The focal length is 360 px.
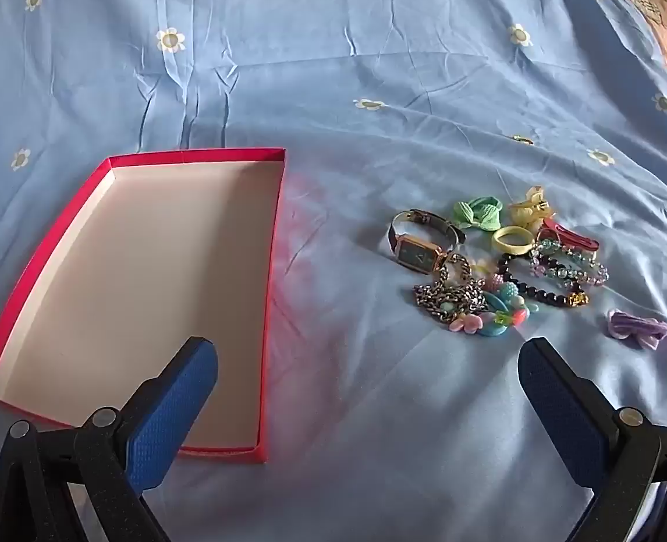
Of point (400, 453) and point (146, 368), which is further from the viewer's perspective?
point (146, 368)

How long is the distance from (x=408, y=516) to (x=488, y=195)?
280mm

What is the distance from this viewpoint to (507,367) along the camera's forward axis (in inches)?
7.31

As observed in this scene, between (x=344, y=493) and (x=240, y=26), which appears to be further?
(x=240, y=26)

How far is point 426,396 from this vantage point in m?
0.183

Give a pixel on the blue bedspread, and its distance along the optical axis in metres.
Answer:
[385, 59], 0.479 metres

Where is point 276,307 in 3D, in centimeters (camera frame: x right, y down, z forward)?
(-3.9, 2.4, 23.9)

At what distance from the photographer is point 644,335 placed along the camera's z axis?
175 mm

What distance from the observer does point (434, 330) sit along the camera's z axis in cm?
21.7

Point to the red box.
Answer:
(65, 354)

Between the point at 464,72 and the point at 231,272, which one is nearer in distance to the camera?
the point at 231,272

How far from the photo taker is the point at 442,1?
1.509 ft

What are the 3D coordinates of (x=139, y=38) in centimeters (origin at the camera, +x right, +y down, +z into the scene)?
(-30.6, -33.7, 40.0)

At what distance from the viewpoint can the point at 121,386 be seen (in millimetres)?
191

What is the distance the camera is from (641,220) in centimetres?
28.0

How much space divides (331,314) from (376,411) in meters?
0.073

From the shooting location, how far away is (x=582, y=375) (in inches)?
6.75

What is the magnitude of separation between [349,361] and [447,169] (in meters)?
0.229

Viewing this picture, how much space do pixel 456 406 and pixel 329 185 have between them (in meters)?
0.235
